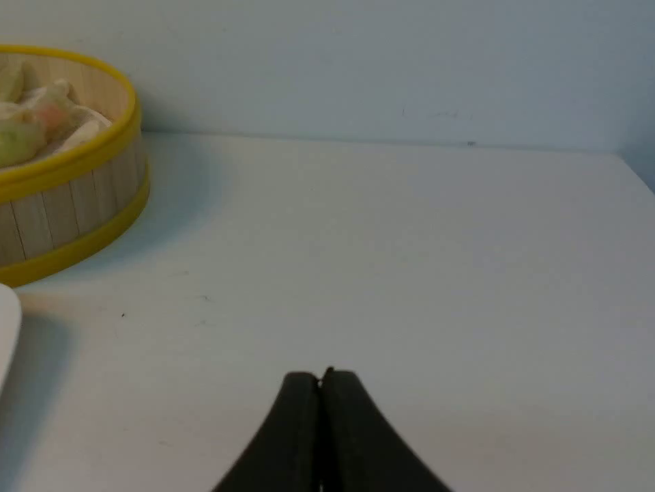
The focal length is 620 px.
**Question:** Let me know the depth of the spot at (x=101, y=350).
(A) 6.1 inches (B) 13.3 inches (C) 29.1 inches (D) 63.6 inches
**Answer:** (B)

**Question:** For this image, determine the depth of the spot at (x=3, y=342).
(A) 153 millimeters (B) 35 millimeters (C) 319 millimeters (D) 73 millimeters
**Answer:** (C)

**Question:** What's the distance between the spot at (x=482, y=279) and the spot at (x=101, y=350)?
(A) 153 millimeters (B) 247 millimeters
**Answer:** (B)

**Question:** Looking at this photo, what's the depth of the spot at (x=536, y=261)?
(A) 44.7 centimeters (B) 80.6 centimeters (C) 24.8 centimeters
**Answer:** (A)

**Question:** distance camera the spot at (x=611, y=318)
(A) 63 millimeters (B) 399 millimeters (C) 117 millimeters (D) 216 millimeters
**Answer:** (B)

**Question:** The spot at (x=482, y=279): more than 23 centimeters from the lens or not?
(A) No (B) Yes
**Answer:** (B)

